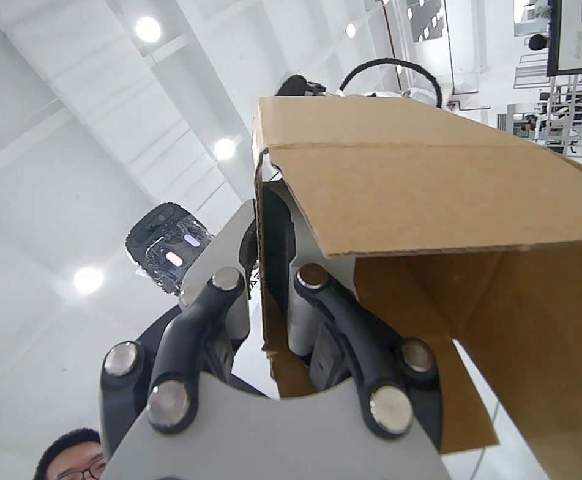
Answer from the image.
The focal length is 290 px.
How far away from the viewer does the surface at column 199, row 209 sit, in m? 3.600 meters or so.
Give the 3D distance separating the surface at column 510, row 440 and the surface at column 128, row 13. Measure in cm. It comes to 441.4 centimeters.
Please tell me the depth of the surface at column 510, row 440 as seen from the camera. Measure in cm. About 28.8 centimeters from the camera.
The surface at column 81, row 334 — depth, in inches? 136.8 inches or so.
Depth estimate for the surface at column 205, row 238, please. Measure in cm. 57.2 centimeters.
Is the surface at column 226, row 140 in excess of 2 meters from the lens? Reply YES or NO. YES.
